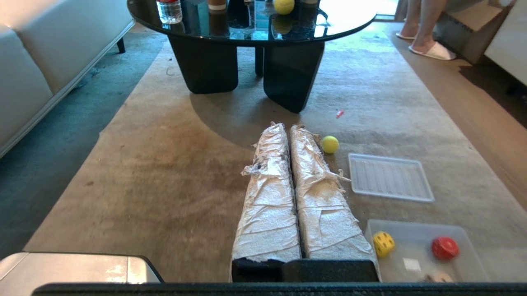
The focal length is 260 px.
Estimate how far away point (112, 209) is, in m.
0.846
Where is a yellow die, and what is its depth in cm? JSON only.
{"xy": [383, 243], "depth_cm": 72.9}
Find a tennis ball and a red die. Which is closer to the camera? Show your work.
Tennis ball: at (329, 144), depth: about 101.5 cm
Red die: at (445, 248), depth: about 74.3 cm
Compare the depths: 74.3 < 101.5
Closer: red die
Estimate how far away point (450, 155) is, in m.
1.054
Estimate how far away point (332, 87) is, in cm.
138.4
